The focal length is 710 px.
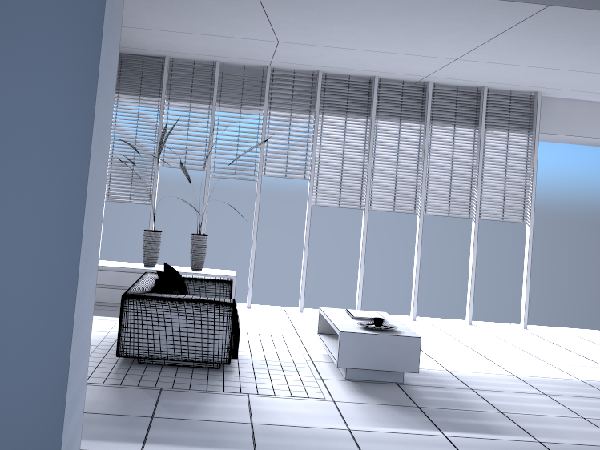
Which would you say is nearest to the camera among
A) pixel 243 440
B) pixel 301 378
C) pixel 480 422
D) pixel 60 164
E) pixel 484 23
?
pixel 60 164

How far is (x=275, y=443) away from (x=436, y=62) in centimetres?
512

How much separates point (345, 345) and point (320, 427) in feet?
4.04

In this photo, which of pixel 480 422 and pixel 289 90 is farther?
pixel 289 90

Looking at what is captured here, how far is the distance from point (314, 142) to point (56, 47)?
21.1 feet

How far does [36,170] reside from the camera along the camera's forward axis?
2.56m

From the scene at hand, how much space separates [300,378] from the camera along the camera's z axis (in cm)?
565

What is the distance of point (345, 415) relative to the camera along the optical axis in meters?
4.79

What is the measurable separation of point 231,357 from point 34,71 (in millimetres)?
3447

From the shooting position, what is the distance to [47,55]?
8.35ft

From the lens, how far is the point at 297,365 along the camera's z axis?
19.9ft

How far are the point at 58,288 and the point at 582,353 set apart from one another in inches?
264

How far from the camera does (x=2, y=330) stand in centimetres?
257

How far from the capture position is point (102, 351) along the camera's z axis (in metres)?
5.89

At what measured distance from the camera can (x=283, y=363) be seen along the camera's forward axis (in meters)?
6.11

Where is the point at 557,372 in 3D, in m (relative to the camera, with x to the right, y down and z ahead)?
(2.38, 1.35, 6.79)

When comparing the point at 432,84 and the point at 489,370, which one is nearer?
the point at 489,370

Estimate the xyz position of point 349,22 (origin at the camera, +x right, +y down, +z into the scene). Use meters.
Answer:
(0.46, -1.87, 6.40)

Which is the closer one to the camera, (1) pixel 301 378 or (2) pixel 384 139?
(1) pixel 301 378

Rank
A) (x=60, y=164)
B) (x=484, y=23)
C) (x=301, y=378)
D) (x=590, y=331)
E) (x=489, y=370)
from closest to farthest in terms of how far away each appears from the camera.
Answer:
1. (x=60, y=164)
2. (x=301, y=378)
3. (x=484, y=23)
4. (x=489, y=370)
5. (x=590, y=331)

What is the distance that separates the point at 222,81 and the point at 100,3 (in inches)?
259

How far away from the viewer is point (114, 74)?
2.53 metres

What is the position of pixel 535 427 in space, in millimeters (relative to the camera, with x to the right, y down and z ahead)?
(1568, 1343, 4941)
